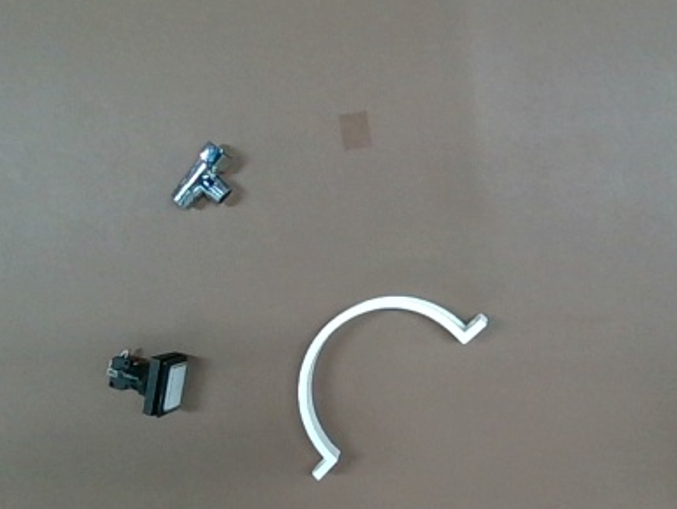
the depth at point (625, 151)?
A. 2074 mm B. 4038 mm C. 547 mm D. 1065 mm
C. 547 mm
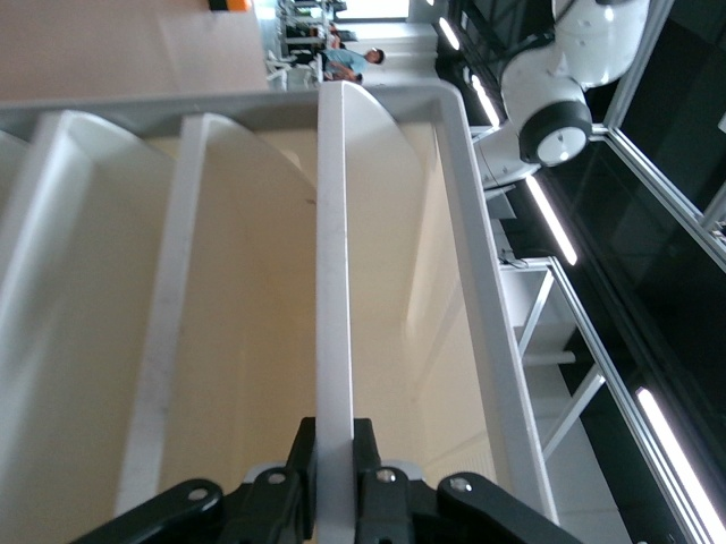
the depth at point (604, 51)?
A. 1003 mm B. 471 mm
B. 471 mm
